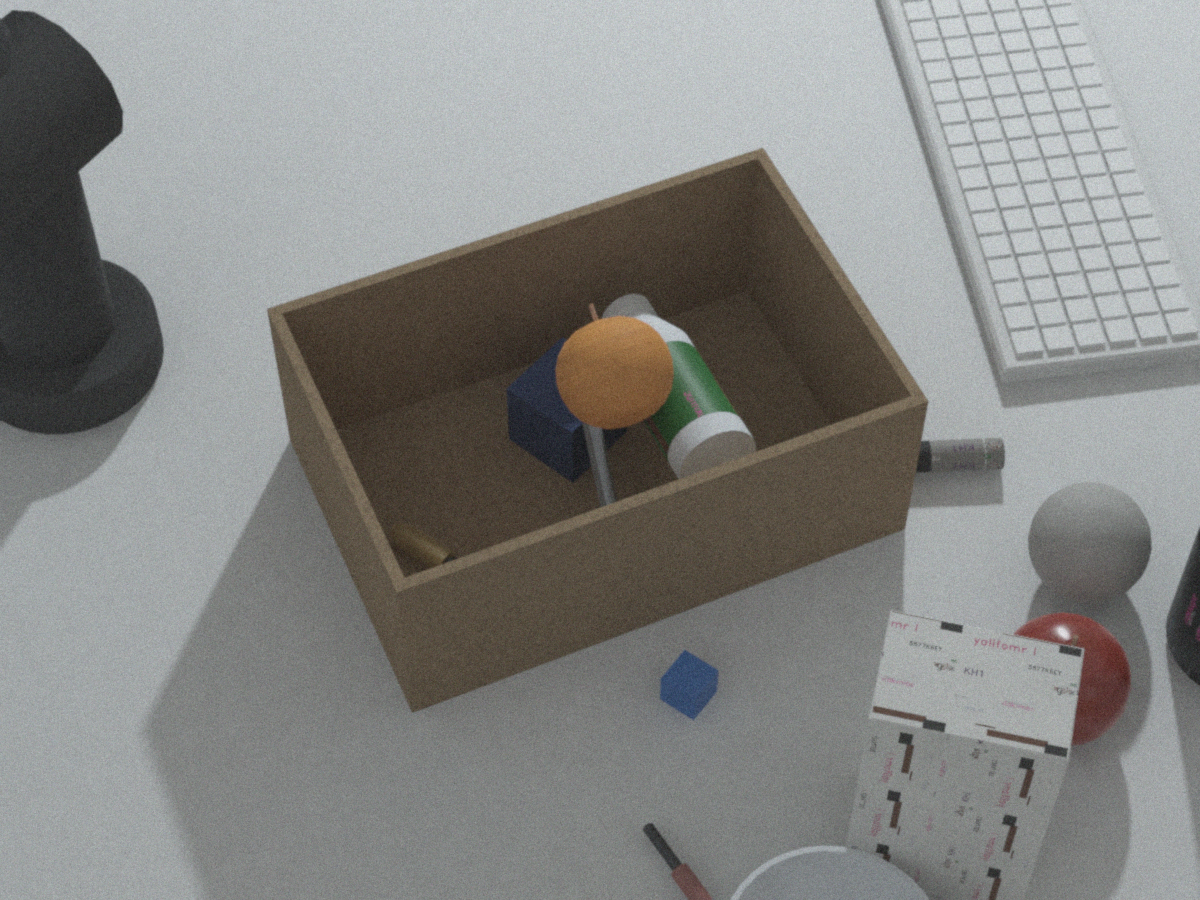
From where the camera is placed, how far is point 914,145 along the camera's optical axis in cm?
153.4

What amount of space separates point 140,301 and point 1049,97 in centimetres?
59.3

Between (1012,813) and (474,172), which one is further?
(474,172)

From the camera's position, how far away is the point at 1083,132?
1521mm

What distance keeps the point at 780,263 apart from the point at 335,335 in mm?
263

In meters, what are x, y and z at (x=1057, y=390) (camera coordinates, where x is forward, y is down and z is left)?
(1.416, -0.035, -0.272)

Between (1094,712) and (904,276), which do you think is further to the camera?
(904,276)

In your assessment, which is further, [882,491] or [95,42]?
[95,42]

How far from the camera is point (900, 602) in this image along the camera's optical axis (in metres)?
1.328

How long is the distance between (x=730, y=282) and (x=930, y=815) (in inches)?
16.11

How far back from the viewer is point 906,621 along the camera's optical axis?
1128 mm

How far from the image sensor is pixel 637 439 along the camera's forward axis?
4.563 ft

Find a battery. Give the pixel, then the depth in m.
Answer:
(961, 455), 1.367 m

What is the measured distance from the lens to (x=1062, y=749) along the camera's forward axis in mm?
1088

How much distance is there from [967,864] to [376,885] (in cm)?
30.1

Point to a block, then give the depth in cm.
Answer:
[689, 684], 127.1 cm

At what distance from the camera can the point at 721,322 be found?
4.734ft

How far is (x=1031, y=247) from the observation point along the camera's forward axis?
1.460 metres

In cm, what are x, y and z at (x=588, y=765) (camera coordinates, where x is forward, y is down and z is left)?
(126.7, 16.8, 0.6)
